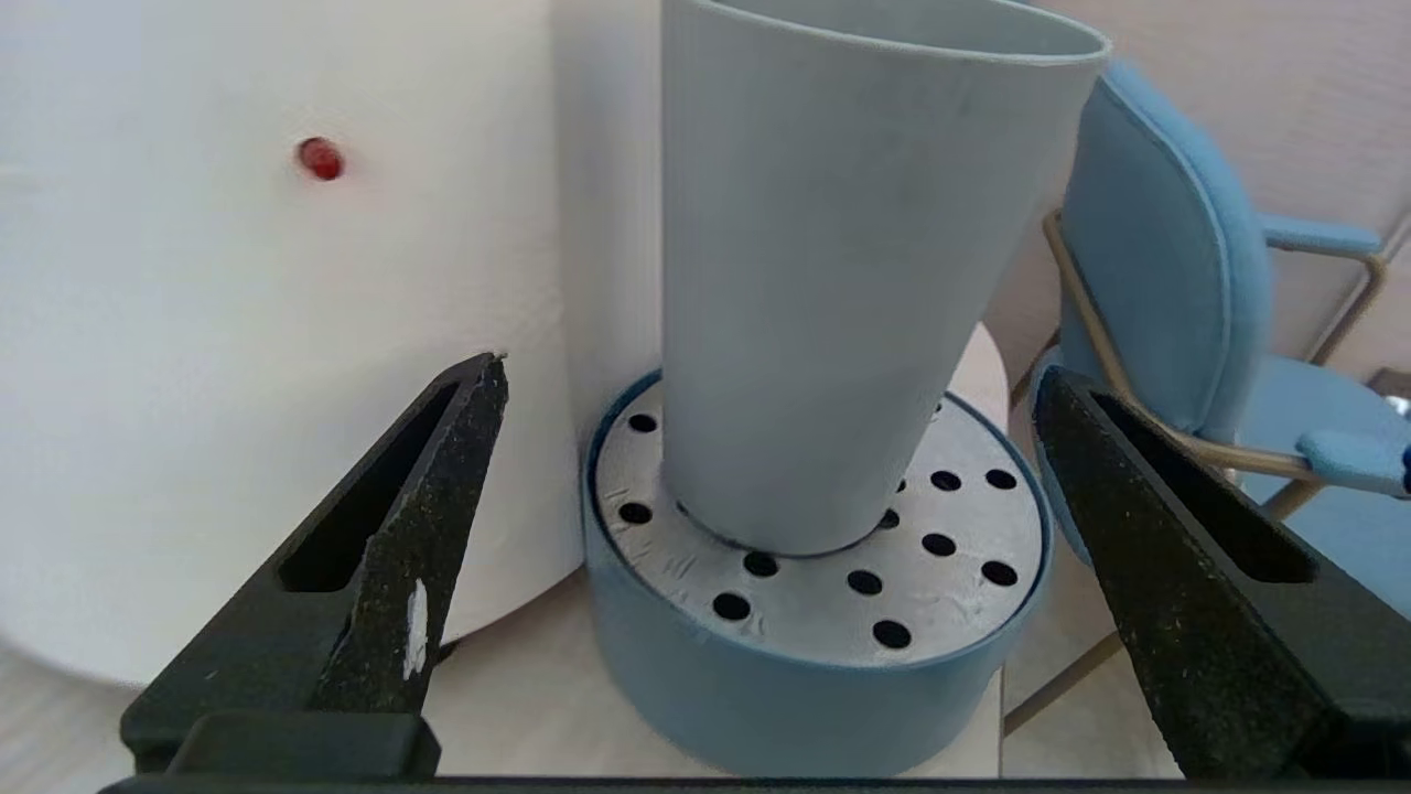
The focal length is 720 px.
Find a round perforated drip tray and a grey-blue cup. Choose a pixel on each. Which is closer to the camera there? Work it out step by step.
Round perforated drip tray: pixel (816, 684), depth ≈ 15.1 cm
Grey-blue cup: pixel (837, 277), depth ≈ 12.2 cm
Depths: 12.2 < 15.1
Closer: grey-blue cup
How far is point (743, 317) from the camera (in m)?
0.13
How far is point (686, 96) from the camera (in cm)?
11.6
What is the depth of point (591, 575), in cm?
18.5
